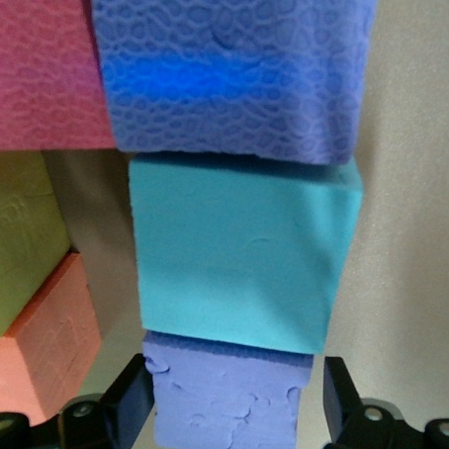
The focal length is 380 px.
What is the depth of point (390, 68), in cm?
13.2
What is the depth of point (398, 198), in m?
0.155
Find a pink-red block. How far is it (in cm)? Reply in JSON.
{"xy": [17, 70], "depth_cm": 8.9}
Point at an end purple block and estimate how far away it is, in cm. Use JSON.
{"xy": [225, 411], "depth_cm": 14.5}
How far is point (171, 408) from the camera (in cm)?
14.8
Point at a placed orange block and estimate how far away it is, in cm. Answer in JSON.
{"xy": [44, 333], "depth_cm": 15.7}
